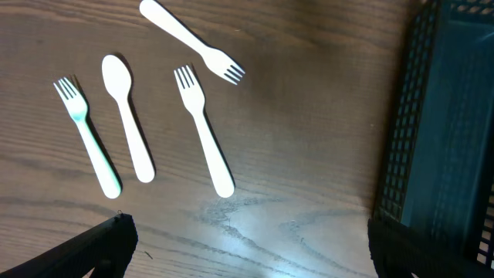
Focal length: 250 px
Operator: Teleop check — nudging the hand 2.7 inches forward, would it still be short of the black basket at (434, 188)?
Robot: Yep
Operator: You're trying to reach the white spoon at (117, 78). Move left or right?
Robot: Left
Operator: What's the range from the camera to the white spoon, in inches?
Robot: 12.2 inches
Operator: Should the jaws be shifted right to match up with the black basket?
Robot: Yep
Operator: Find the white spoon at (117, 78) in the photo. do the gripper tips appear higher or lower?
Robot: Lower
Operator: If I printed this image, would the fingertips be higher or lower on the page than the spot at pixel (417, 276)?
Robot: Higher
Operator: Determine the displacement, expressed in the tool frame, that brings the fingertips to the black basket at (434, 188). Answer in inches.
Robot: 8.2 inches to the right, 3.9 inches down and 6.1 inches forward
